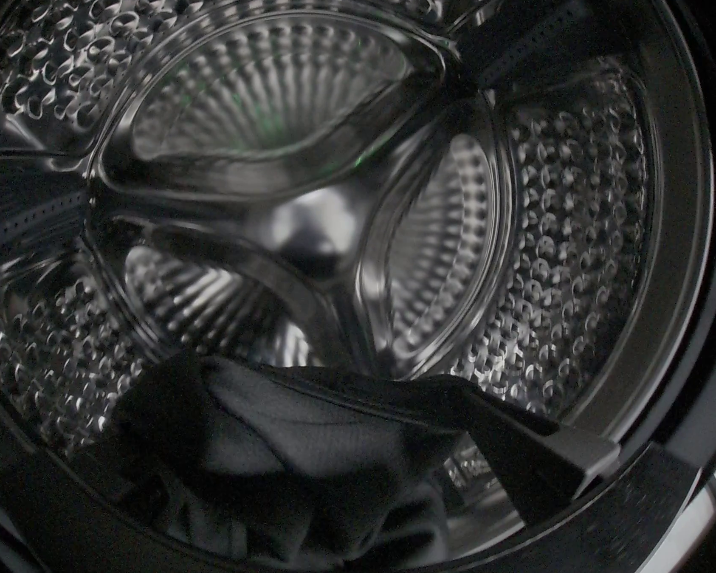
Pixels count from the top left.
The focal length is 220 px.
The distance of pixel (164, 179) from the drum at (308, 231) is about 14.8 cm.
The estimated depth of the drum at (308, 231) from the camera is 17.6 cm.
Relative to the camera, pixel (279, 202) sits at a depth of 16.4 cm.
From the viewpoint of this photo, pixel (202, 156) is 14.0 cm away.
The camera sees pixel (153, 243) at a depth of 16.6 cm.
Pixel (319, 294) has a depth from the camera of 21.1 cm.
